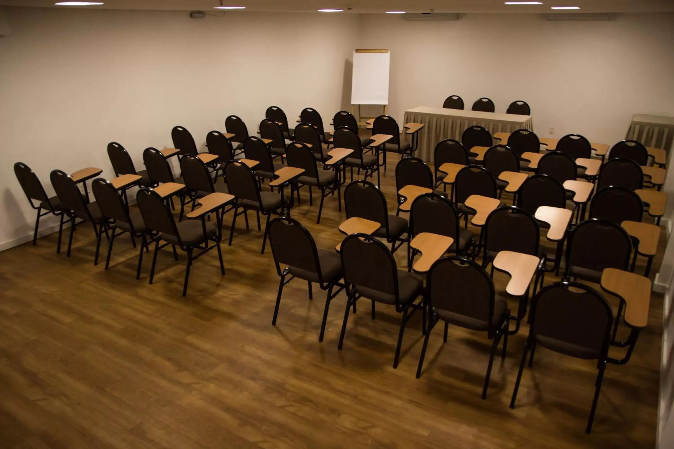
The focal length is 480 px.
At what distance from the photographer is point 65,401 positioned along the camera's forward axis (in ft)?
12.4

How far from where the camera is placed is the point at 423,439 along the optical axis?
3395 millimetres

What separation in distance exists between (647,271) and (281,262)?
10.5 feet

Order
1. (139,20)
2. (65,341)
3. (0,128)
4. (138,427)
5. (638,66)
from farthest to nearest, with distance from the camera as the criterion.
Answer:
1. (638,66)
2. (139,20)
3. (0,128)
4. (65,341)
5. (138,427)

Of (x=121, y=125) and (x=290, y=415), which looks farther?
(x=121, y=125)

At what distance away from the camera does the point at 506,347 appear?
4.11m

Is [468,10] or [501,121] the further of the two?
[501,121]

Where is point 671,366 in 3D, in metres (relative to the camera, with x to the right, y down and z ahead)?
(2.49, 1.06, 3.54)

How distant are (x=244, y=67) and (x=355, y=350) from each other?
703 centimetres

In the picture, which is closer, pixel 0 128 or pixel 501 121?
pixel 0 128

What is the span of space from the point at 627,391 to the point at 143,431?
3.75 m

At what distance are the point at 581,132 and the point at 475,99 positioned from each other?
241cm

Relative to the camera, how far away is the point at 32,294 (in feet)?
17.2

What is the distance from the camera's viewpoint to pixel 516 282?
353 cm

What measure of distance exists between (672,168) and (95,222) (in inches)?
283

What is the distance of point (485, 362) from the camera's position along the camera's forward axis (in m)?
4.13

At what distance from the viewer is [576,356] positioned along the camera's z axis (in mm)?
3348

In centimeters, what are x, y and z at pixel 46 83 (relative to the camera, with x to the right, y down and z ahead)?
(-394, -192, 645)

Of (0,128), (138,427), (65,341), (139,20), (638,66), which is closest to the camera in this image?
(138,427)

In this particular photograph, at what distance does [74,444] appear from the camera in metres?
3.41

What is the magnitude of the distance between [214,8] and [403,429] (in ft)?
16.2

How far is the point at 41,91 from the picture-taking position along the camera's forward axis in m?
6.41

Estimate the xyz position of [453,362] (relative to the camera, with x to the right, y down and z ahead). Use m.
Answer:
(1.01, 1.20, 4.14)
